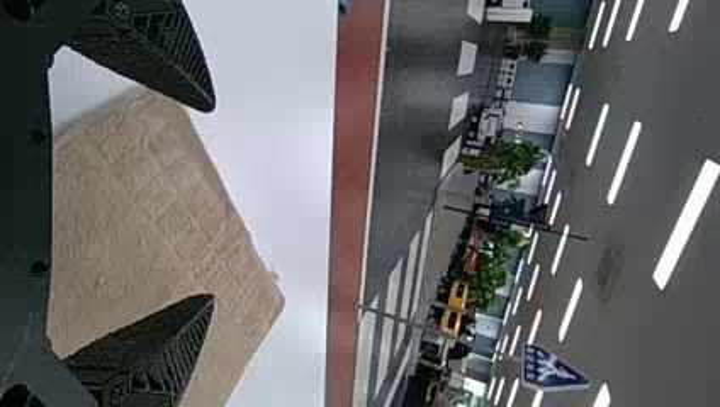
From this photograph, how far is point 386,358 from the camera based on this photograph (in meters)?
5.613

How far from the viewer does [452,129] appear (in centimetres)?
692.0

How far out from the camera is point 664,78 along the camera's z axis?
4.724 m

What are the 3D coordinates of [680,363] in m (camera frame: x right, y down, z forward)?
(2.596, 1.317, 2.959)

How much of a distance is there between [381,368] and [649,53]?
628.9cm

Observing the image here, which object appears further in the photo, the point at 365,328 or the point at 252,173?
the point at 365,328

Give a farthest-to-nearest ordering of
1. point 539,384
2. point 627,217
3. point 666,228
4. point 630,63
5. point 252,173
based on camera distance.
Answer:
point 630,63 → point 627,217 → point 666,228 → point 539,384 → point 252,173

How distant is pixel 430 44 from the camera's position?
420.4 centimetres

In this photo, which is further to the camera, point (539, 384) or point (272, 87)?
point (539, 384)

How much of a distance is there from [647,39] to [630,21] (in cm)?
171.6

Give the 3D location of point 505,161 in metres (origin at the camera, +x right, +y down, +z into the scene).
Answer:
(3.474, -0.959, 8.797)

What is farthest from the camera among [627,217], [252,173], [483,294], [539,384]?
[483,294]

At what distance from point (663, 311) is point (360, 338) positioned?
2.940 m

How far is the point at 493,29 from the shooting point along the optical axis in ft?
30.605

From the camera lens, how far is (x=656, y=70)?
506.6cm

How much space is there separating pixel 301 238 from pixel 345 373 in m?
3.886

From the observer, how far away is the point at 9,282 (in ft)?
0.362

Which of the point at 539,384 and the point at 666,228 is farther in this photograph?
the point at 666,228

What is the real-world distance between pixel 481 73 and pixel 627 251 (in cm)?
570.1

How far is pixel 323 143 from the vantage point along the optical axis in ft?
1.691

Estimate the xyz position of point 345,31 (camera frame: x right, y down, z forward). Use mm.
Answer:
(-91, -1064, 2283)

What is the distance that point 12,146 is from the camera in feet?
0.357

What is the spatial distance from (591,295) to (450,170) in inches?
133.20
